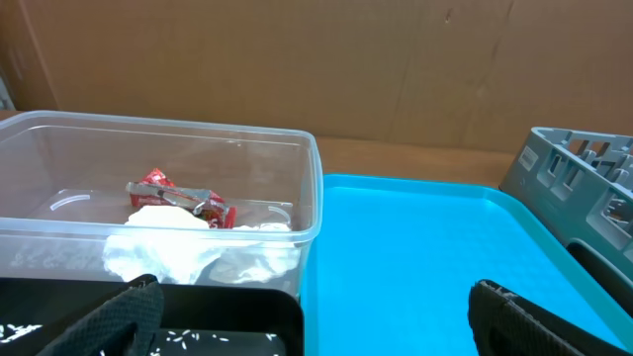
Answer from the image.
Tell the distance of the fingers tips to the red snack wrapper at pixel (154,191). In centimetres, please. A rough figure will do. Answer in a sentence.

The red snack wrapper at pixel (154,191) lies roughly 30 centimetres from the fingertips.

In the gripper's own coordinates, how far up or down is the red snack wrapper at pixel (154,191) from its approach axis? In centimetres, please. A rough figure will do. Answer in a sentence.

For the arm to point straight at the red snack wrapper at pixel (154,191), its up/down shift in the end effector's frame is 9 centimetres down.

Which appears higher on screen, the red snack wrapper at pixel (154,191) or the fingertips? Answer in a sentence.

The red snack wrapper at pixel (154,191) is higher in the picture.

